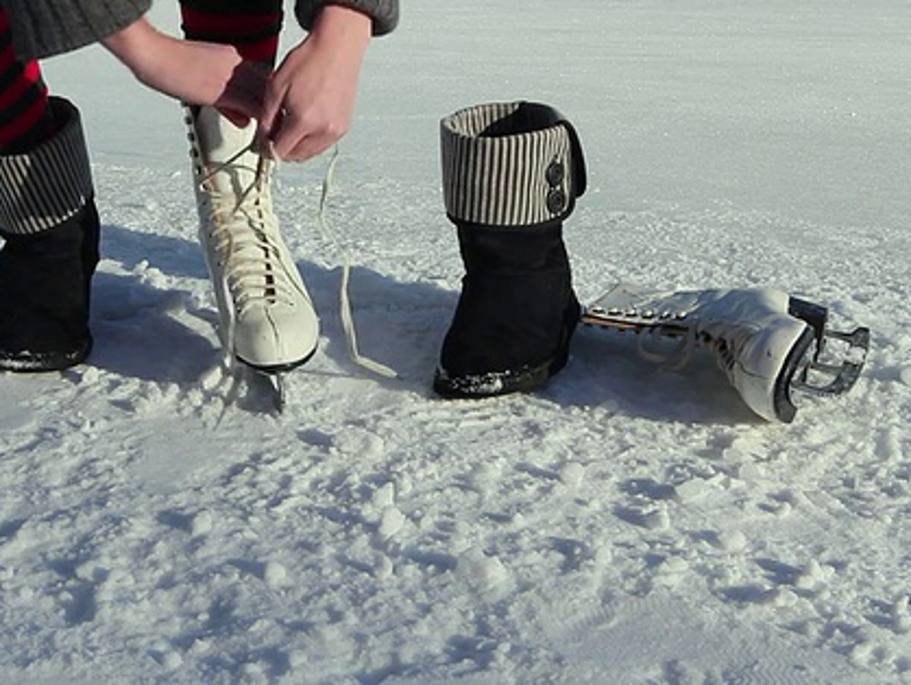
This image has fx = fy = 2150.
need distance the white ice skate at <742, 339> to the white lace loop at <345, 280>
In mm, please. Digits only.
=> 367
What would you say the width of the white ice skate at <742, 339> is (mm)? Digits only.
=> 86
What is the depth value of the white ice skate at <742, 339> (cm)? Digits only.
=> 192.1
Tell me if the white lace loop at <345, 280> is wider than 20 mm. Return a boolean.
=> False
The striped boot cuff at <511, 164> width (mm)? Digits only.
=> 129
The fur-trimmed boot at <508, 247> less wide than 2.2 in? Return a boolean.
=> False
